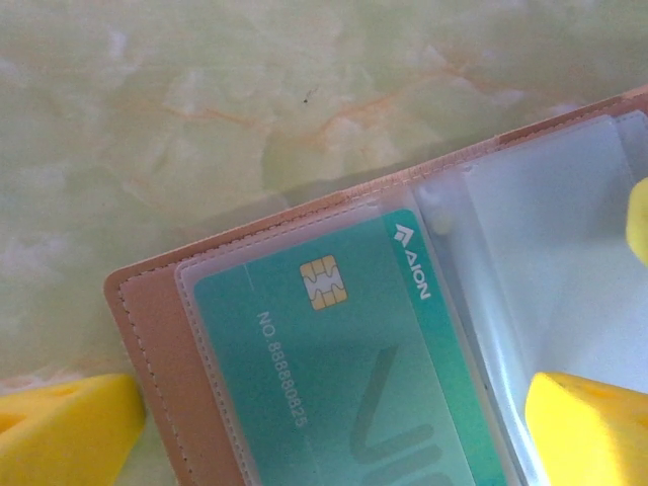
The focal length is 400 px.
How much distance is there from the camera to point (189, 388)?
88 millimetres

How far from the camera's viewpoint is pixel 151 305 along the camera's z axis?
3.50 inches

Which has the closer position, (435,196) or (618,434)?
(618,434)

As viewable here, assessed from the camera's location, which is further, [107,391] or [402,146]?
[402,146]

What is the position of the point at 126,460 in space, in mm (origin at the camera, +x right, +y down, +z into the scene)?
(-46, 50, 91)

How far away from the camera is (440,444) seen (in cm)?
9.4

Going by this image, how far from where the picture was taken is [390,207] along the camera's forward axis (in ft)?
0.311

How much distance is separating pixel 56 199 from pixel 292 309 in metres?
0.061

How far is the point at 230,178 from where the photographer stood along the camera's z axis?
0.099 m

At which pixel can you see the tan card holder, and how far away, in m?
[151,343], 0.089 m

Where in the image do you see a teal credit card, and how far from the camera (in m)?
[354,375], 0.091 m

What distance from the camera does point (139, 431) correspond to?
9.2 centimetres

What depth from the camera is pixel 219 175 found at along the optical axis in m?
0.098

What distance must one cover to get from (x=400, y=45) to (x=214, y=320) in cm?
8.6

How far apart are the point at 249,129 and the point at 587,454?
0.099 meters

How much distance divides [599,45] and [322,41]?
0.269 ft

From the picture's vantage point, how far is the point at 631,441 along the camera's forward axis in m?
0.062

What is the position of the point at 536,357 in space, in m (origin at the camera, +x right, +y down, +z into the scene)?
(0.054, 0.029, 0.100)
